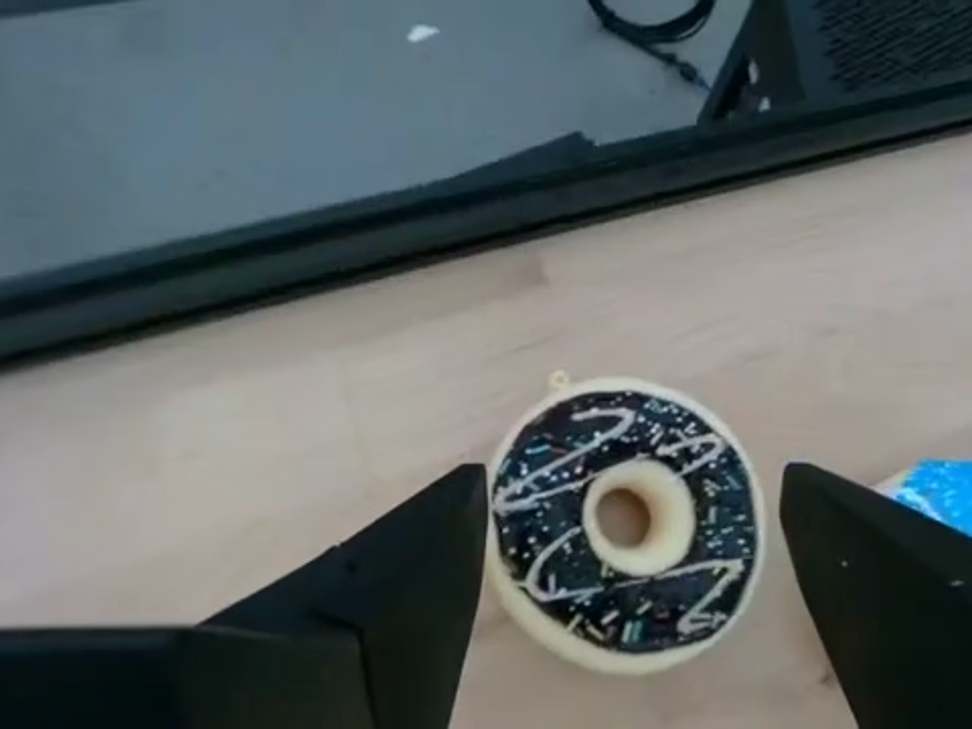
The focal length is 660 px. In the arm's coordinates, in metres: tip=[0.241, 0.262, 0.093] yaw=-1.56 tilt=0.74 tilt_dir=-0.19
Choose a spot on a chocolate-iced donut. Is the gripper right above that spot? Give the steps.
Chocolate-iced donut: pixel (624, 521)
Going straight down, the gripper lands at: (570, 535)
Error right in the picture ≈ 0.018 m
Error up in the picture ≈ 0.006 m
Picture right, in the arm's axes = (cos(yaw), sin(yaw)) = (cos(-1.56), sin(-1.56)) = (0.011, -1.000)
Picture up, in the arm's axes = (-sin(yaw), cos(yaw)) = (1.000, 0.011)
Move = error right * picture right + error up * picture up = 0.018 * (0.011, -1.000) + 0.006 * (1.000, 0.011) = (0.006, -0.018) m
New position = tip + move = (0.241, 0.262) + (0.006, -0.018) = (0.247, 0.244) m
Length of the move = sqrt(0.006^2 + (-0.018)^2) = 0.019 m
Lined up (within 0.02 m)? 0.019 < 0.02, so yes
